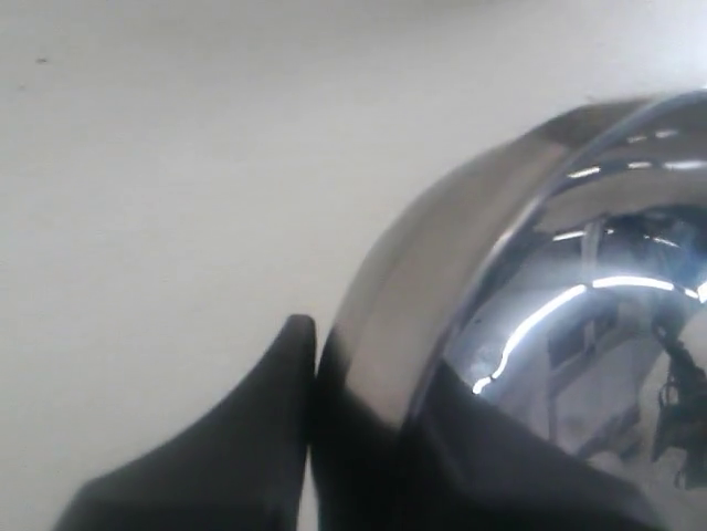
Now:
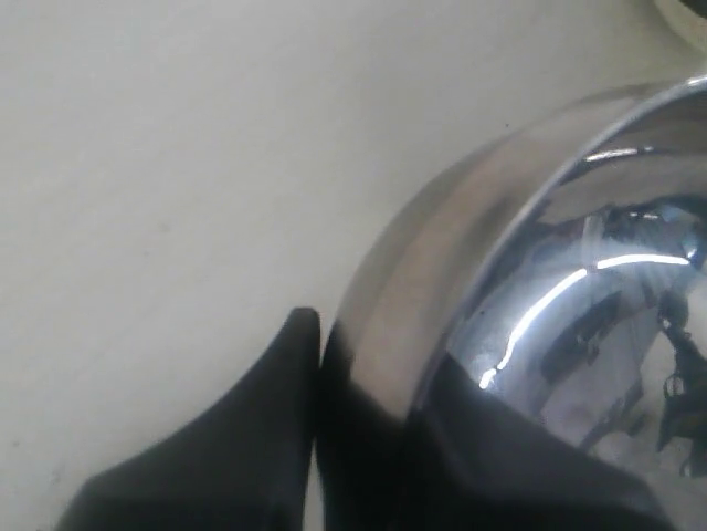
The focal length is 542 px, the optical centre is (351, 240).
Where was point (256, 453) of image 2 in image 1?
on the gripper
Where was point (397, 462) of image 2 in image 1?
on the gripper
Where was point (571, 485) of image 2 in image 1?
on the gripper
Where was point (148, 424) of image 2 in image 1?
hidden
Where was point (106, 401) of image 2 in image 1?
hidden
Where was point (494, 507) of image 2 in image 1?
on the gripper
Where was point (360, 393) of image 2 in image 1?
on the gripper
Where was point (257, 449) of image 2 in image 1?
on the gripper
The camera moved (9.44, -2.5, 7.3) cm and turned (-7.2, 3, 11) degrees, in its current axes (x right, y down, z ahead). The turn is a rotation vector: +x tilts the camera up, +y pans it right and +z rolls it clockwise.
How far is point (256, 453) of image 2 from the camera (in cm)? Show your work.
Same point in image 1: it moves with the camera, so can't triangulate
Depth by eye ≈ 6.6 cm
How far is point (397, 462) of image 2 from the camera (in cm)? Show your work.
Same point in image 1: it moves with the camera, so can't triangulate
Depth by eye ≈ 6.3 cm
